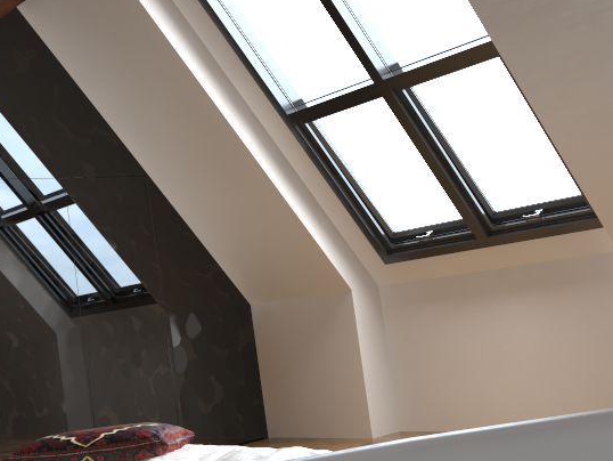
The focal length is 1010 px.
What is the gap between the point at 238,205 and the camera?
270 inches

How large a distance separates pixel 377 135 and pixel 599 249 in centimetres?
144

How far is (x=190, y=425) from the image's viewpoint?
7.09 m

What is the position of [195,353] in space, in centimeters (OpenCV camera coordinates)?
(-80, 88, 721)

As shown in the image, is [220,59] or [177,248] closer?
[220,59]

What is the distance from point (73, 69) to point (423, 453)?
6.87 metres

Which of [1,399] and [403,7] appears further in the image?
[1,399]

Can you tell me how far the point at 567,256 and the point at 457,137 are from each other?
3.06 ft

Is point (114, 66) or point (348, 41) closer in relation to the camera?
point (348, 41)

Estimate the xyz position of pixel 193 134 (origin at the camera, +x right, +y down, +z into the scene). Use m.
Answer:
(-0.74, -0.63, 6.58)

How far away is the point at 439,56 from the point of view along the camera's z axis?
5424 mm

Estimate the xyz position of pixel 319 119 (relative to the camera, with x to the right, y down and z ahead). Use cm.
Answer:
(8, -69, 629)

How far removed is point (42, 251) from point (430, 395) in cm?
272

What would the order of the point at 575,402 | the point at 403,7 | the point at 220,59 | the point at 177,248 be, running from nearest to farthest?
the point at 403,7 → the point at 575,402 → the point at 220,59 → the point at 177,248

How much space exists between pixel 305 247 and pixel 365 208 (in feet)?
1.64

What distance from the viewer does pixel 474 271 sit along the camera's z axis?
6.37 metres

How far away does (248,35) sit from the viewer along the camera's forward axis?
6117 millimetres

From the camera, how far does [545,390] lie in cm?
604

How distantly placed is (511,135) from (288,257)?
1958mm

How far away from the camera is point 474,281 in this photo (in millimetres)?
6383

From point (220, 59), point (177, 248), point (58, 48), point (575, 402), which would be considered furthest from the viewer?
point (177, 248)

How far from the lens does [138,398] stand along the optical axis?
6.84 m

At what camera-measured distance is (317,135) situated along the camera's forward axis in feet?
20.9
